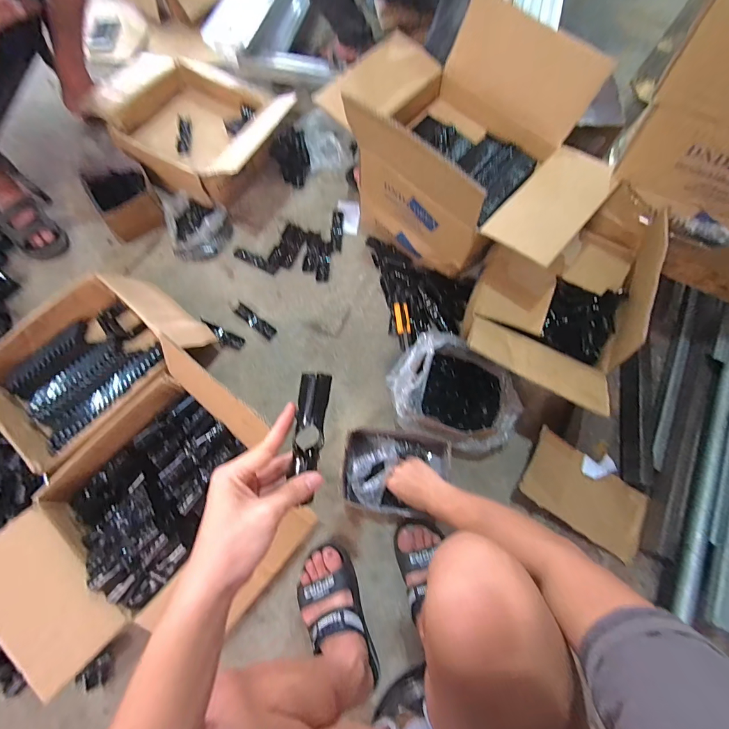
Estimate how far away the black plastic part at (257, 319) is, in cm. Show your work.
Edges: (235, 306), (274, 337)
Actual size: about 12.4 cm
Size in pixels = sqrt((274 - 235)^2 + (337 - 306)^2) = 50 px
Focal length: about 360 px
Depth = focal length * actual size / size in pixels = 360 * 12.4 / 50 = 89.3 cm
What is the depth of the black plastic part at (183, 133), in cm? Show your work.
Edges: (186, 117), (183, 155)
Actual size: about 10.4 cm
Size in pixels = sqrt((186 - 183)^2 + (155 - 117)^2) = 38 px
Depth = focal length * actual size / size in pixels = 360 * 10.4 / 38 = 98.5 cm
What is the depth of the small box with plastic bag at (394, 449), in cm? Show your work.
Edges: (342, 473), (447, 473)
Actual size: about 20.9 cm
Size in pixels = 447 - 342 = 105 px
Depth = focal length * actual size / size in pixels = 360 * 20.9 / 105 = 71.7 cm
